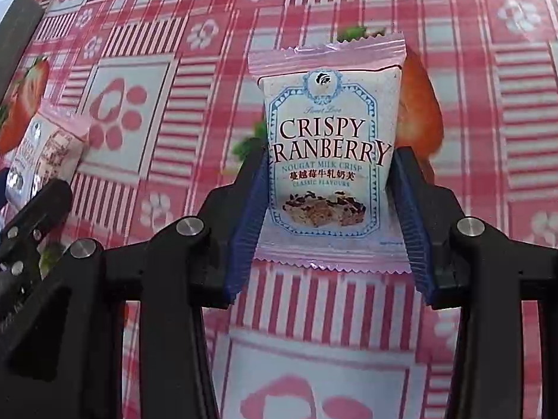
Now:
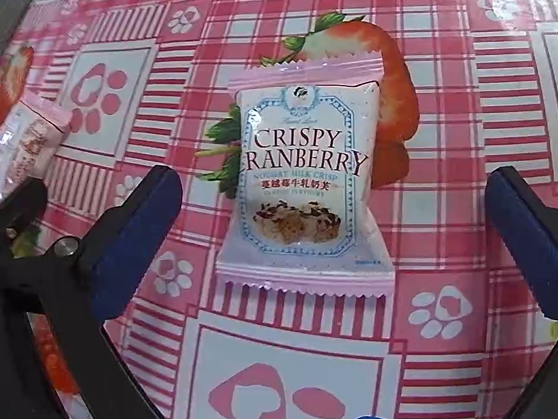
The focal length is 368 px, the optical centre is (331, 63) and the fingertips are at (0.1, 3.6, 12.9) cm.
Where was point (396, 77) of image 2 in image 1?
[420, 91]
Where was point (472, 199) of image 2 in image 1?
[495, 211]
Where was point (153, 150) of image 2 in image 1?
[178, 167]
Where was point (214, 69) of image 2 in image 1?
[236, 85]
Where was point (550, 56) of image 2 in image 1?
out of view
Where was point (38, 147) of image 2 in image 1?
[60, 159]
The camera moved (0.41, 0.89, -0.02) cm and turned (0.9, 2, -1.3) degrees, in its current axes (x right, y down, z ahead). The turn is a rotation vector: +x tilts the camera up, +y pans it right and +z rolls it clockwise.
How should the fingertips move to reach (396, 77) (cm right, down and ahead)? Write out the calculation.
In image 1: (420, 91)
Lens distortion: too large to triangulate
Estimated depth ~ 14.3 cm
Right of the camera = (x - centre x) * depth / focal length = (396 - 331) * 14.3 / 368 = 2.5 cm
Down from the camera = (y - centre y) * depth / focal length = (77 - 63) * 14.3 / 368 = 0.5 cm
From the fingertips = (right, down, depth) - fingertips = (2.5, 0.5, 14.3) - (0.1, 3.6, 12.9) = (2.4, -3.1, 1.4) cm
Between the fingers? no
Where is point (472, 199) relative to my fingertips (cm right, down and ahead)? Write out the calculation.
In image 1: (495, 211)
Lens distortion: too large to triangulate
Estimated depth ~ 11.1 cm
Right of the camera ~ 4.7 cm
Down from the camera ~ 4.6 cm
From the fingertips = (right, down, depth) - fingertips = (4.7, 4.6, 11.1) - (0.1, 3.6, 12.9) = (4.6, 1.0, -1.8) cm
Between the fingers? maybe
